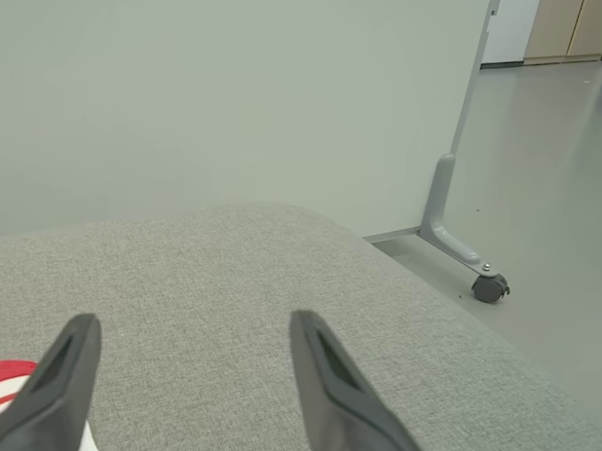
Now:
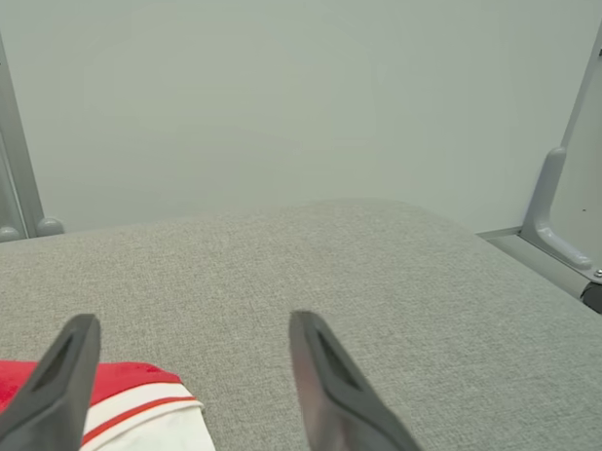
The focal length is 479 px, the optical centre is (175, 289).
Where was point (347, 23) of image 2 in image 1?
[248, 38]
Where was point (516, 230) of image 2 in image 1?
[415, 230]
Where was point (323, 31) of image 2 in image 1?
[227, 45]
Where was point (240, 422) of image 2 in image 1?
[115, 411]
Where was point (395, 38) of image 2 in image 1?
[293, 52]
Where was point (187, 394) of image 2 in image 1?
hidden
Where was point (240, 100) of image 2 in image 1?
[150, 109]
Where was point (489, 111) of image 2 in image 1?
[383, 121]
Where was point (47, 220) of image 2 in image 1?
out of view
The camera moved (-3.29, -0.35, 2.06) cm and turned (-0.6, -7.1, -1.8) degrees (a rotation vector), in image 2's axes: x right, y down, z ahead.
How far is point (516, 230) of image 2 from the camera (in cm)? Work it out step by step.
In image 1: (415, 230)
Lens distortion: too large to triangulate
Depth: about 97.5 cm
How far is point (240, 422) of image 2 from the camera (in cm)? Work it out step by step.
In image 1: (115, 411)
Lens distortion: small
With the camera's turn undone = (115, 411) rotated by (0.6, 7.1, 1.8) degrees = (171, 404)
Disparity in x = 171 - 240 = -69 px
Pixels from centre = 171 - 175 = -4 px
Depth = (focal length * move right - pixels from centre * move ahead) / disparity = (479 * (-3.29) - (-4) * 2.06) / (-69) = (-1575.91 - (-8.24)) / (-69) = -1567.67 / (-69) = 22.7 cm
